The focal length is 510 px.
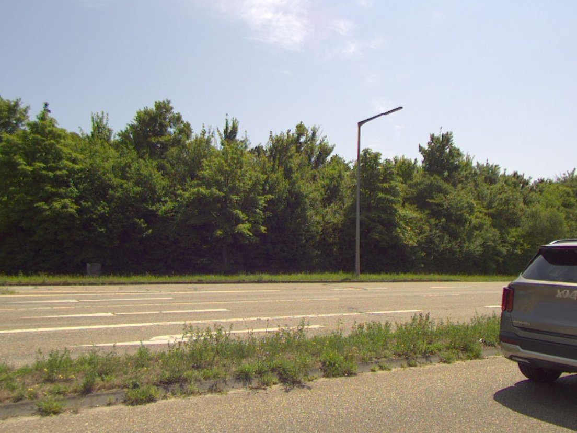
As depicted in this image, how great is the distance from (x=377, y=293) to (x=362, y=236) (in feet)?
52.4

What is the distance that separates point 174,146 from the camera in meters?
35.8

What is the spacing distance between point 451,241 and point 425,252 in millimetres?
2105

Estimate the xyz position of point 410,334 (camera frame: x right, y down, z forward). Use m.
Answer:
(1.74, 1.64, 7.46)

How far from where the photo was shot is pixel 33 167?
26.9 m

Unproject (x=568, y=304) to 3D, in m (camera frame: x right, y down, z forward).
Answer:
(2.42, 0.74, 4.65)

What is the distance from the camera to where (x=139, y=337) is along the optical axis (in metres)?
8.20

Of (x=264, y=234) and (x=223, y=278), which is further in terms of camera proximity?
(x=264, y=234)

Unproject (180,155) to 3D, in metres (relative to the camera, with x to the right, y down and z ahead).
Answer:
(-6.79, -3.69, 32.11)

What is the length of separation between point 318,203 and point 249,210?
691 cm

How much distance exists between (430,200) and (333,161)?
8277 mm

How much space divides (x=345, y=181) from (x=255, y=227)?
456 inches

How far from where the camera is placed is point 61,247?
95.5 ft

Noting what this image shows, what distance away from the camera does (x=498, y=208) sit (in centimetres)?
4622

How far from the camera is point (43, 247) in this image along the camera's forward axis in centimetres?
2838

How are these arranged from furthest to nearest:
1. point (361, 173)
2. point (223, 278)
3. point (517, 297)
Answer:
1. point (361, 173)
2. point (223, 278)
3. point (517, 297)

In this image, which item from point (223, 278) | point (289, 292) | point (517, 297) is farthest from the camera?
point (223, 278)

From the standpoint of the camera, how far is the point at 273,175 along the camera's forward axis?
32063mm

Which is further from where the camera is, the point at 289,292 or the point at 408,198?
the point at 408,198

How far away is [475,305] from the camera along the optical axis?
17.4 ft

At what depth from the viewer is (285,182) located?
3339 centimetres

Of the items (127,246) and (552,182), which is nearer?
(127,246)

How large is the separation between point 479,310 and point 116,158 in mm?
27565
